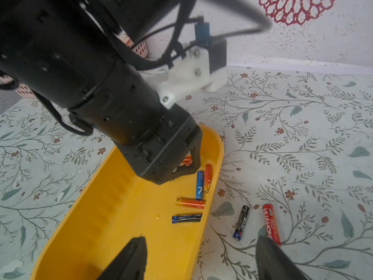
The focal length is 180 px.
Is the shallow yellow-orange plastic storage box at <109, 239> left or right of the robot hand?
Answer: Left
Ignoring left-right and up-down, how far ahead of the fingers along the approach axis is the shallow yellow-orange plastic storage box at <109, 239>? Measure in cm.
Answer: 11.3 cm
